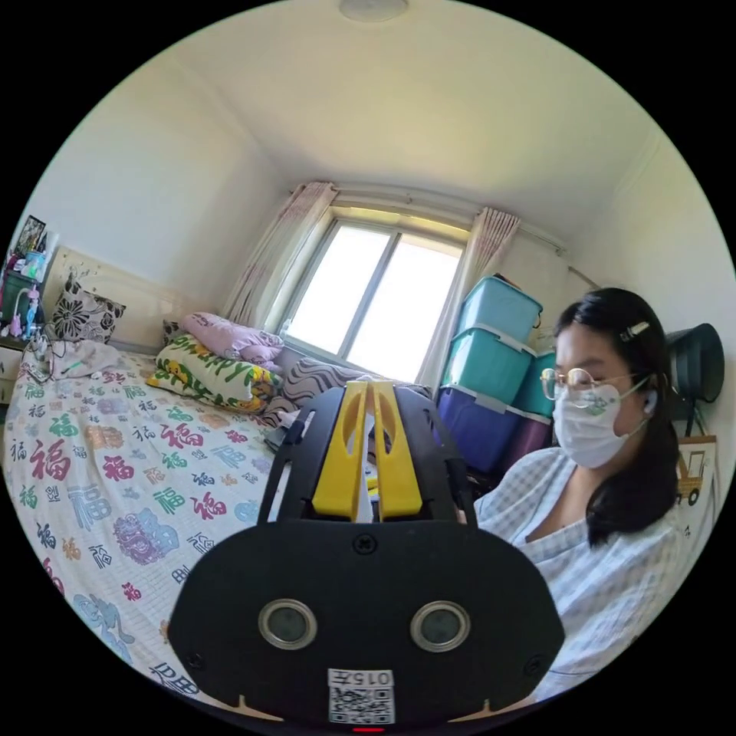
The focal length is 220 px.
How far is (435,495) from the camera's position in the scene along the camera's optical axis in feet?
0.206

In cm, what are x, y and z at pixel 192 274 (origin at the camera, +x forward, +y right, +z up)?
(165.8, -191.6, 108.8)

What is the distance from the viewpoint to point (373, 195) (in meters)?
2.030

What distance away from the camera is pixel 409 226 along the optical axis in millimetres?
2076

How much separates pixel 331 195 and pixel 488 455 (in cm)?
307.0

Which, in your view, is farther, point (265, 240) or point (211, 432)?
point (265, 240)

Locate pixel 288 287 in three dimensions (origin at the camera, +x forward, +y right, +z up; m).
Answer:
(2.143, -0.911, 0.966)

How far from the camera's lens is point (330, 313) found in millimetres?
2180

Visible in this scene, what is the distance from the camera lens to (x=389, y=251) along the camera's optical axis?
208.4cm

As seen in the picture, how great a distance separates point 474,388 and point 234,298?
7.851 feet

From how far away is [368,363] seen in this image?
2.029m

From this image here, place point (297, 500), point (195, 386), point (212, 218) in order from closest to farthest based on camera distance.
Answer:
1. point (297, 500)
2. point (195, 386)
3. point (212, 218)

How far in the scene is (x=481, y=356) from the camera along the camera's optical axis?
101.7 centimetres

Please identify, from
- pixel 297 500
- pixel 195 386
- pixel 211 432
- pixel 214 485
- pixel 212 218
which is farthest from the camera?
pixel 212 218

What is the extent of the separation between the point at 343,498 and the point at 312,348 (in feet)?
6.950

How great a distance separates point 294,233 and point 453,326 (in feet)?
6.336

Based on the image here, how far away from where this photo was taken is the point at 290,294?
219.7 centimetres

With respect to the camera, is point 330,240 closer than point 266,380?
No

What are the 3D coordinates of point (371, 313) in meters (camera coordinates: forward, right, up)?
(2.078, -0.006, 0.615)

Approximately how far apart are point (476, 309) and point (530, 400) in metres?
0.580

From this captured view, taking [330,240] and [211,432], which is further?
[330,240]

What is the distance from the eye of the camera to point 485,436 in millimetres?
987

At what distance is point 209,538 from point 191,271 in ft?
8.079
